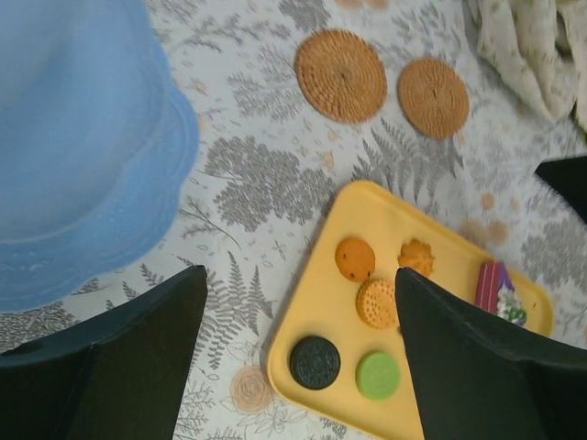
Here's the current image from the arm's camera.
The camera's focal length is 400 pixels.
Prompt: depth from camera for the blue stand seen at column 36, row 156
Measure in centimeters.
Response: 22.2 centimeters

Prompt: What is the true 3D distance from point column 224, row 331 to the blue stand seen at column 36, row 156 in centimeters?
Response: 19.4 centimeters

Prompt: Is point column 446, row 197 nearer to the point the photo was taken from than point column 315, row 409?
Response: no

Prompt: What distance separates point column 571, row 197 from point column 446, row 197 in centimeters?
Response: 19.0 centimeters

Prompt: Can you tell how far point column 249, row 342 is from the camera in centimeters?
Response: 34.4 centimeters

Prompt: Any idea how far point column 190, row 280 is from point column 547, row 114 in centimeters?
Response: 51.3 centimeters

Prompt: How far off is point column 547, row 114 from whoever took this picture in centimeters?
Response: 47.5 centimeters

Prompt: Judge whether point column 571, row 197 lies more than 10 centimeters away from the camera.
Response: yes

